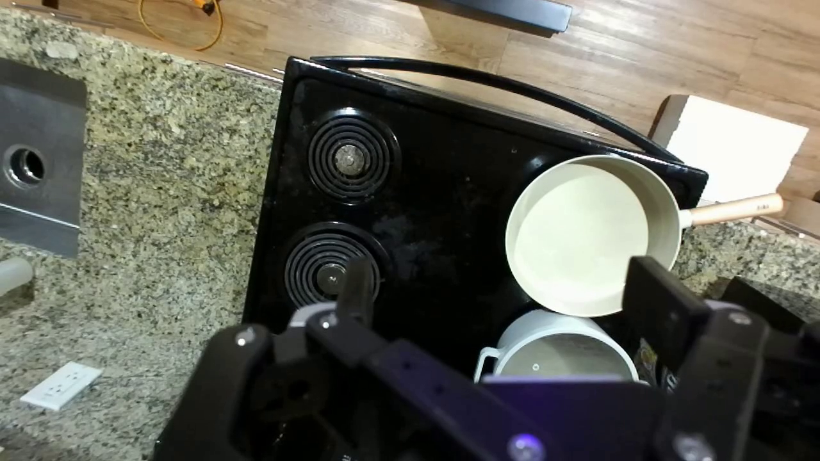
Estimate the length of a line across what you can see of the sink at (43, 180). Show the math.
Physical size: about 35.6 cm
Edges: (43, 70), (43, 250)
Size in the image = 250 - 70 = 180 px
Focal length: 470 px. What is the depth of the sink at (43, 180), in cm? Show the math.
Distance = focal length * physical size / size in the image = 470 * 35.6 / 180 = 93.0 cm
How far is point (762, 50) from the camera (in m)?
1.50
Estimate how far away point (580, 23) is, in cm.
151.7
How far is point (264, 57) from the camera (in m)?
1.65
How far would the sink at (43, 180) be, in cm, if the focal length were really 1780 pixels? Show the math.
Distance = focal length * physical size / size in the image = 1780 * 35.6 / 180 = 352.0 cm
